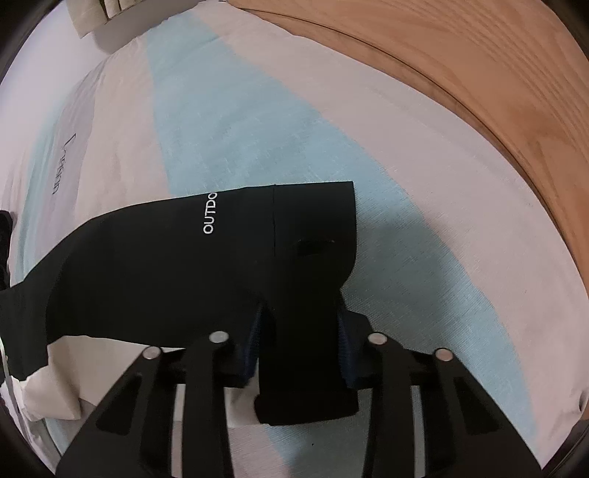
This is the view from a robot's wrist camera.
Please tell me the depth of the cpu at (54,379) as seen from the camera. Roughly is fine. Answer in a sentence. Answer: I'd need a view that shows the cpu, and this one doesn't.
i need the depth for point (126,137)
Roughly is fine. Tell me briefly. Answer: Depth: 19 centimeters.
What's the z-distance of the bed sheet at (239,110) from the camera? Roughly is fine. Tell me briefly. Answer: 18 centimeters, roughly.
